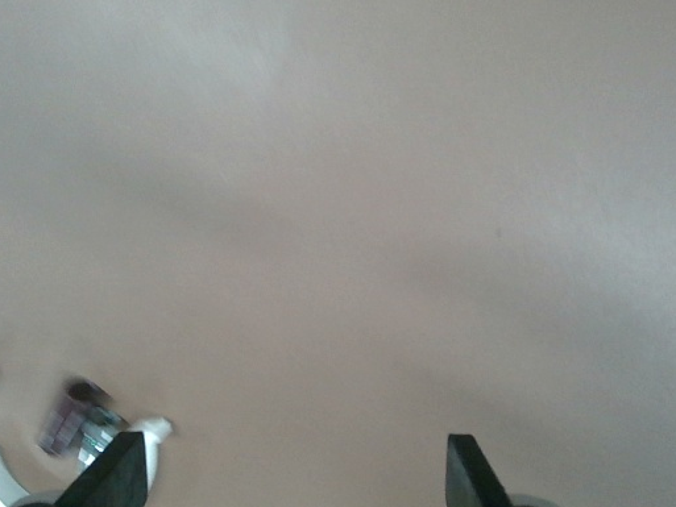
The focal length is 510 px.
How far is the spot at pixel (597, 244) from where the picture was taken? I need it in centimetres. about 35.9 centimetres
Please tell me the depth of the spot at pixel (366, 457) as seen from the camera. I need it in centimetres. about 40.5 centimetres
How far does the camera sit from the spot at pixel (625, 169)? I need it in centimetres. about 34.9 centimetres
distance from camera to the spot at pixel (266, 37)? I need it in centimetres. about 35.9 centimetres
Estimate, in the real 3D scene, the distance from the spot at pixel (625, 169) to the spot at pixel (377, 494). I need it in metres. about 0.307 metres
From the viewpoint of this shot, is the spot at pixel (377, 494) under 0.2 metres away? no
